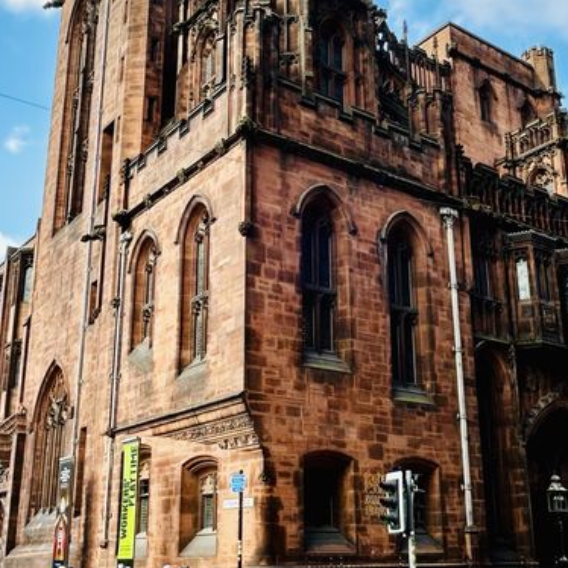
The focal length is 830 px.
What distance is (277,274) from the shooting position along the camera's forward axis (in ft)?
60.1

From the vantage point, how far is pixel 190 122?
71.1 feet

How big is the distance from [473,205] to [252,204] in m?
7.72

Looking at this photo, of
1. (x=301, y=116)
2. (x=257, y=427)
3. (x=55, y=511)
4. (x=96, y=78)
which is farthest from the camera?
(x=96, y=78)

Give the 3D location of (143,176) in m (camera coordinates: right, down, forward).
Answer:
(-4.03, -3.08, 24.11)

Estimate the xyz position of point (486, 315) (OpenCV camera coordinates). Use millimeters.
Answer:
(5581, 856, 22753)

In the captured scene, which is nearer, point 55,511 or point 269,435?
point 269,435

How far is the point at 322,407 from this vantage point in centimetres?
1793

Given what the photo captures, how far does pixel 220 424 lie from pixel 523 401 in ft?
30.2

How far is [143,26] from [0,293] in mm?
23480

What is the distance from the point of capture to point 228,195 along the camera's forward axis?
19.2 metres

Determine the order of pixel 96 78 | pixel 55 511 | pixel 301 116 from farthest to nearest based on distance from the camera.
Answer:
pixel 96 78 → pixel 55 511 → pixel 301 116

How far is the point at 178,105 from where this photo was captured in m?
26.0

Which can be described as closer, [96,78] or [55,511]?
[55,511]

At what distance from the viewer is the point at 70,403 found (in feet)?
86.5

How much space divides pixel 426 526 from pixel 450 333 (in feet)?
16.0

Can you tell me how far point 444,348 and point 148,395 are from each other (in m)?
7.56

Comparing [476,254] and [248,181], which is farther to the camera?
[476,254]

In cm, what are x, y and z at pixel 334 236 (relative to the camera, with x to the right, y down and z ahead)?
(123, -116, 2011)

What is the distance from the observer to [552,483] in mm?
20362

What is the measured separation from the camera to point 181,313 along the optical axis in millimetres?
20380

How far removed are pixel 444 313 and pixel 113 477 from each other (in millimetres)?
9683

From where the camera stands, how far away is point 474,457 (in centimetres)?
2013
